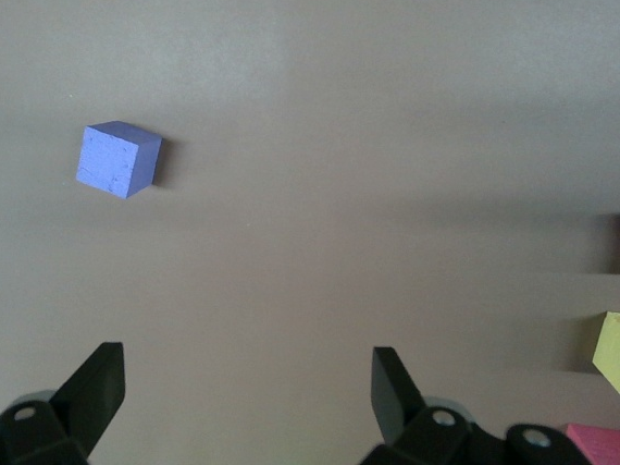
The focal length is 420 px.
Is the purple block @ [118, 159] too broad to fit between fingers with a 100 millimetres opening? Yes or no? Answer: no
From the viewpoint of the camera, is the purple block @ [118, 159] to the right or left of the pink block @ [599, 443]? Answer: left
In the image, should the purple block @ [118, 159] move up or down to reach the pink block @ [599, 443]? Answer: down
